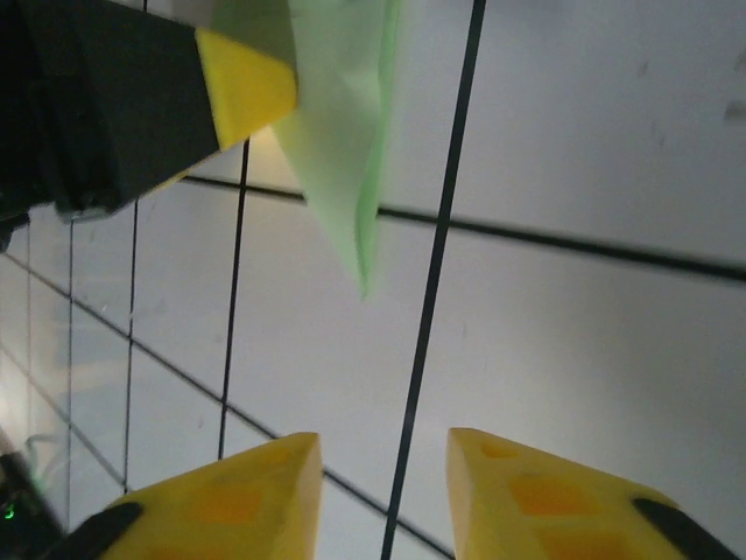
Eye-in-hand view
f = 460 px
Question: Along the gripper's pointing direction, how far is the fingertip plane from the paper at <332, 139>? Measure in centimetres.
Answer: 9.9 cm

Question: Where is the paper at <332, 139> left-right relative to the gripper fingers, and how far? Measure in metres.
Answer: left by 0.016 m

